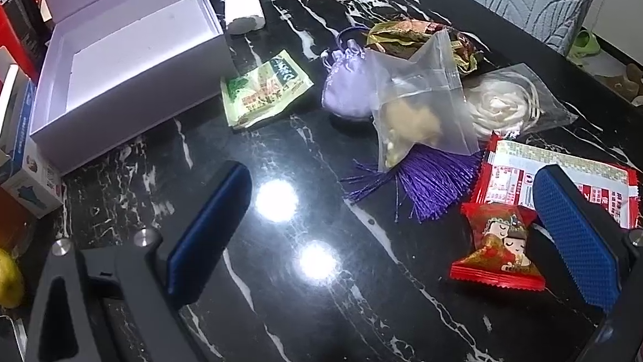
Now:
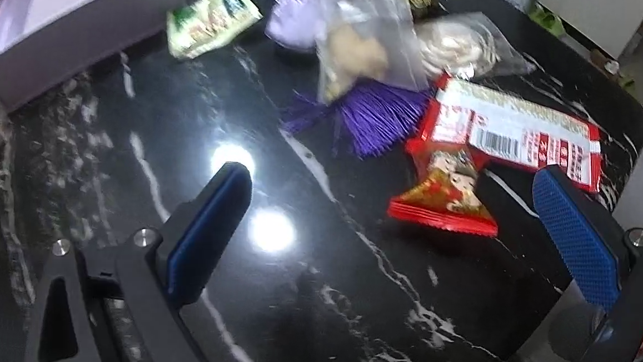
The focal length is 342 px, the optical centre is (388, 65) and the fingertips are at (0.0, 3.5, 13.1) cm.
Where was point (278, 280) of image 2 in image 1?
[349, 335]
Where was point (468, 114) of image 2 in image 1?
[517, 173]
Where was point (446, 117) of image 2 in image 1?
[497, 178]
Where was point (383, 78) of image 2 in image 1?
[437, 144]
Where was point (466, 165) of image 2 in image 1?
[517, 228]
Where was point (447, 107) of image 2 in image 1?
[497, 168]
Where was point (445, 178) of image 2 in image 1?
[499, 243]
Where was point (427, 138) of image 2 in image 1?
[481, 200]
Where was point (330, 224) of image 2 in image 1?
[395, 283]
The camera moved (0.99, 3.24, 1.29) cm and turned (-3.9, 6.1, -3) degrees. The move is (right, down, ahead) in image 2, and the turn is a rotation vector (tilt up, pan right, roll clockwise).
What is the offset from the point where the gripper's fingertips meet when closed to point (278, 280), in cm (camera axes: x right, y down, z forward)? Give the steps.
In image 1: (349, 335)
Lens distortion: too large to triangulate
Estimated depth ≈ 14.2 cm
Right of the camera ≈ -5.6 cm
Down from the camera ≈ 10.9 cm
From the fingertips = (right, down, depth) - fingertips = (-5.6, 10.9, 14.2) - (0.0, 3.5, 13.1) = (-5.6, 7.4, 1.1) cm
Between the fingers? no
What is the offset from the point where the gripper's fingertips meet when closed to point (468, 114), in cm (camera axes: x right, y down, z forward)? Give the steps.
In image 1: (517, 173)
Lens distortion: too large to triangulate
Estimated depth ≈ 21.6 cm
Right of the camera ≈ 5.2 cm
Down from the camera ≈ 3.2 cm
From the fingertips = (right, down, depth) - fingertips = (5.2, 3.2, 21.6) - (0.0, 3.5, 13.1) = (5.2, -0.3, 8.5) cm
Between the fingers? no
